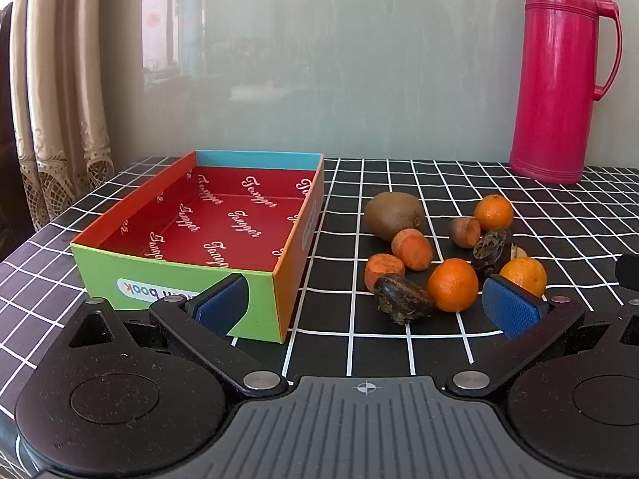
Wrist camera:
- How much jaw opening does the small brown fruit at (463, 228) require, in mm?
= 30
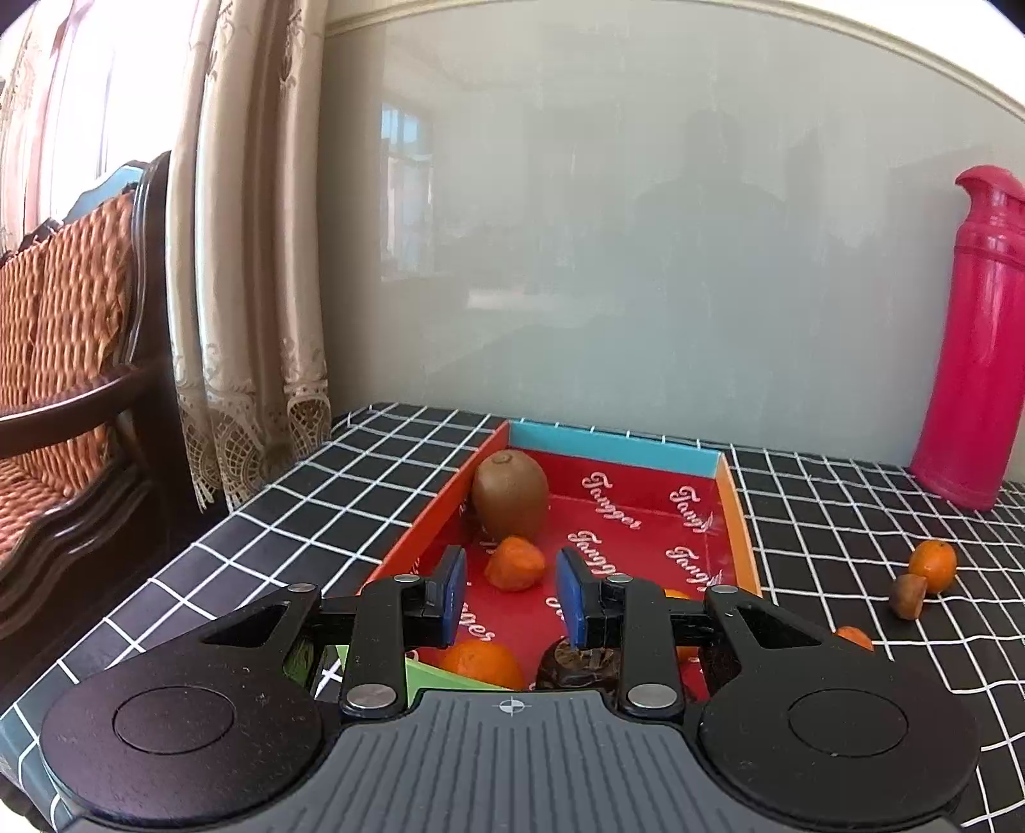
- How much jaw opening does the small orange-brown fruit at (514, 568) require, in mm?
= 30
